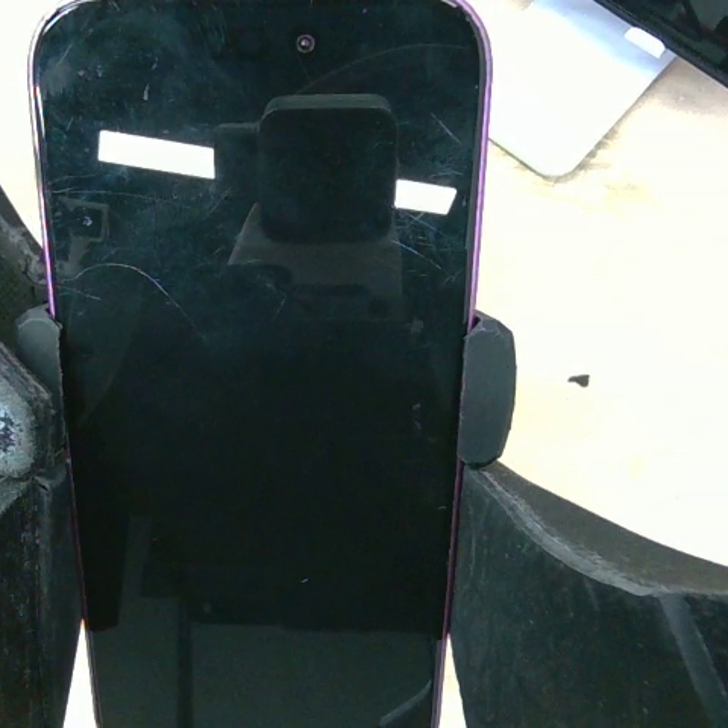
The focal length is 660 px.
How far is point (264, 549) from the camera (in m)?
0.119
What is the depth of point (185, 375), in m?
0.111
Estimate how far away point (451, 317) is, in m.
0.107
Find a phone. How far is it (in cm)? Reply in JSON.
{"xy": [263, 128], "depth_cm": 10.1}
